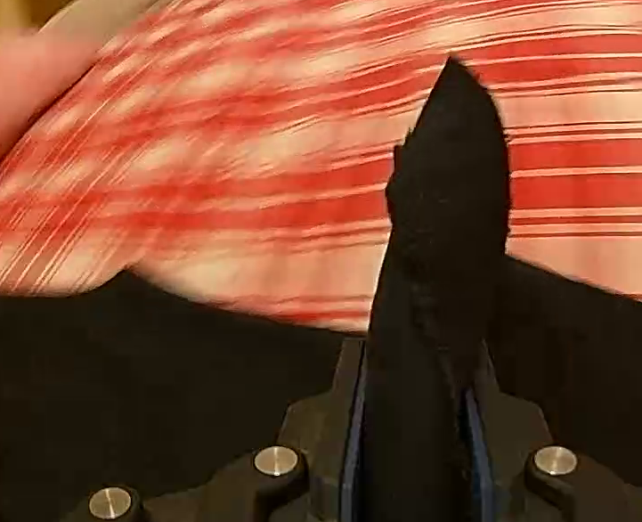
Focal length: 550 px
Checking: how far is the point at (309, 123) from my camera right now?
=> 50 centimetres
Checking: how far is the point at (95, 166) from my camera right now?
=> 64 centimetres
Checking: how far is the point at (245, 435) from my camera right now?
=> 27 centimetres
Checking: how far is the point at (221, 99) from my camera right now?
=> 63 centimetres
Checking: how far is the point at (12, 136) from my camera right now?
=> 90 centimetres
